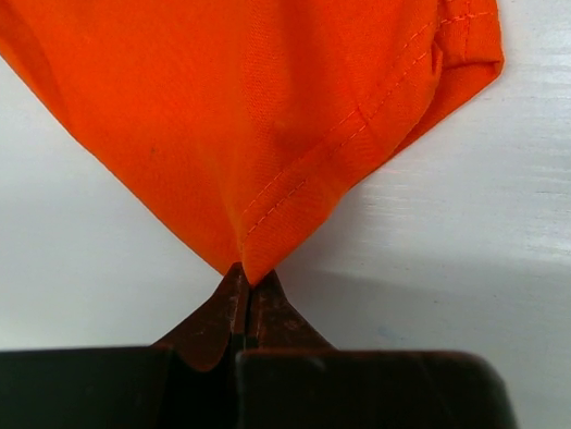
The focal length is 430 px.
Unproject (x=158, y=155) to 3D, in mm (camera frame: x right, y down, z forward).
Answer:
(-49, -23, 162)

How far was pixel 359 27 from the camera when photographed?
0.128 m

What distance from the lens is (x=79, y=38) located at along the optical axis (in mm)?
169

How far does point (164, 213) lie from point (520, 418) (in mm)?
142

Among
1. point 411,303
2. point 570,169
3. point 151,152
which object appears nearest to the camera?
point 570,169

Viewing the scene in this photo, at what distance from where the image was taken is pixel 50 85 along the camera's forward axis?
0.176 metres

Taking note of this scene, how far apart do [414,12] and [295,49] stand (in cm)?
3.5

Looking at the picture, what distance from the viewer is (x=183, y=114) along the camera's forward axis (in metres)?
0.156

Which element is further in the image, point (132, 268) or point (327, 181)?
point (132, 268)

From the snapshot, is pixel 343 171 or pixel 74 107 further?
pixel 74 107

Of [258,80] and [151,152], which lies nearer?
[258,80]

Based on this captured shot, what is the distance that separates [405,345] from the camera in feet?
0.475

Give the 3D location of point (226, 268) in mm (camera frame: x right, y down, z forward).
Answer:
(-22, 20, 160)

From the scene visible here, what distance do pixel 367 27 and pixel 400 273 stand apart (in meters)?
0.077

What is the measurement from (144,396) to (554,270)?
129 millimetres

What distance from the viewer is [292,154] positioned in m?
0.136

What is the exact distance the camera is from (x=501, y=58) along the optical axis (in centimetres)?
11.7

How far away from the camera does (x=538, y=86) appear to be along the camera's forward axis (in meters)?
0.121

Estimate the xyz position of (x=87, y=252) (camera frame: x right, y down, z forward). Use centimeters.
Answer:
(-8.9, 1.7, 18.8)

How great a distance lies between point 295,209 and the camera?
134 millimetres

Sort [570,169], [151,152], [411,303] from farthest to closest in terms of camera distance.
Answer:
[151,152] → [411,303] → [570,169]

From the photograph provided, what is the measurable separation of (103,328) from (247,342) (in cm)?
13.5

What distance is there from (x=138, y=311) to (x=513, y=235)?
14.8 centimetres
